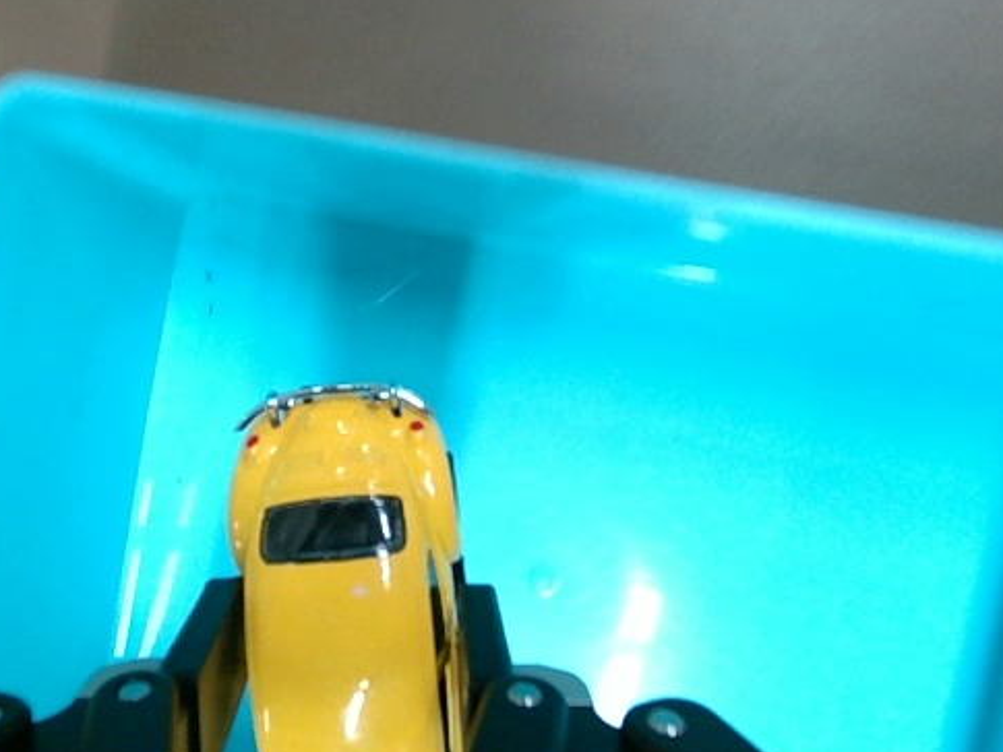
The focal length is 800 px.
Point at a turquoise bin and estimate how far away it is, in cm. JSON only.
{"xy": [749, 422], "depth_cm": 26.2}
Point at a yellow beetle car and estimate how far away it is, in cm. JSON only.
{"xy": [342, 500], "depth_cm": 14.3}
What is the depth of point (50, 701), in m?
0.258
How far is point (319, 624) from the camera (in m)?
0.140
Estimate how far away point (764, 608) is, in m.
0.262
